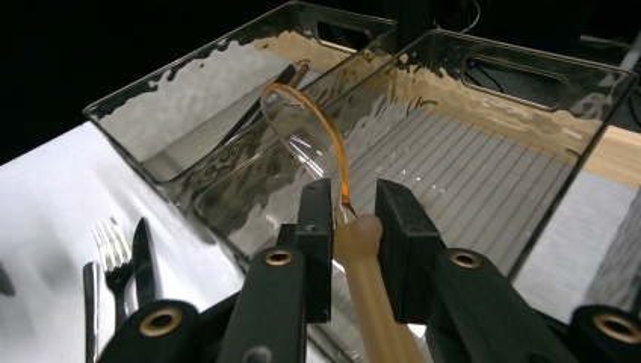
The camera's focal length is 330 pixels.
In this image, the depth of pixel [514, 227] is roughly 23.4 centimetres.
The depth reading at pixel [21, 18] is 41.4 centimetres.
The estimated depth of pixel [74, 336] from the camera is 22.8 centimetres.
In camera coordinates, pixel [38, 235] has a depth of 30.0 centimetres.
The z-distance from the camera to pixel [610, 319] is 5.5 centimetres.
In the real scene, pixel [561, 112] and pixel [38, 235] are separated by 46.5 centimetres, point to point.
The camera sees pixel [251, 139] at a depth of 23.8 centimetres.
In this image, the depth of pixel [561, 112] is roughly 25.9 centimetres.
